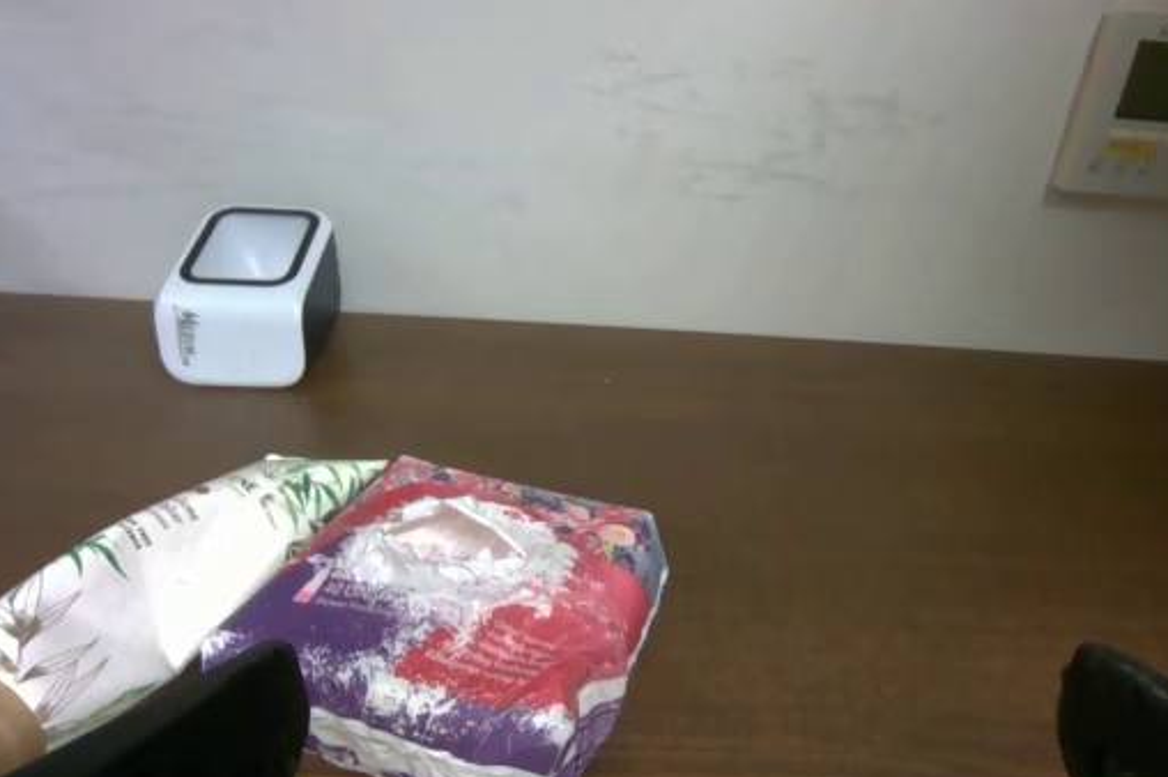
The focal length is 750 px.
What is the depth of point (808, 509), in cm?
42.7
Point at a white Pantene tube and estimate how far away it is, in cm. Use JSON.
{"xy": [88, 635], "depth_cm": 25.6}
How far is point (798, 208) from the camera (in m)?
0.587
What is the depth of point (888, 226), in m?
0.596
